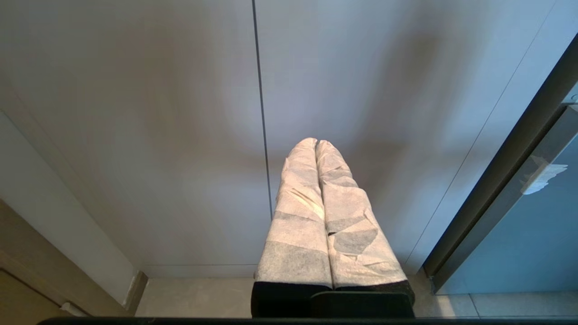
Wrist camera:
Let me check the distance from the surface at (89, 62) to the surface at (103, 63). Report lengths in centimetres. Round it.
Roughly 2 cm in a straight line.
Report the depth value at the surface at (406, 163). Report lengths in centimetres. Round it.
Around 67 cm.
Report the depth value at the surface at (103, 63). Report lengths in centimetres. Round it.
I'd estimate 48 cm.
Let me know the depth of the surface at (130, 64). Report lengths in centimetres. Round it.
It's about 48 cm away.
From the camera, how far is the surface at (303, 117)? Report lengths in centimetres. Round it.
The camera is 57 cm from the surface at (303, 117).
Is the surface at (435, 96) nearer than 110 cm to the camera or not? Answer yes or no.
yes
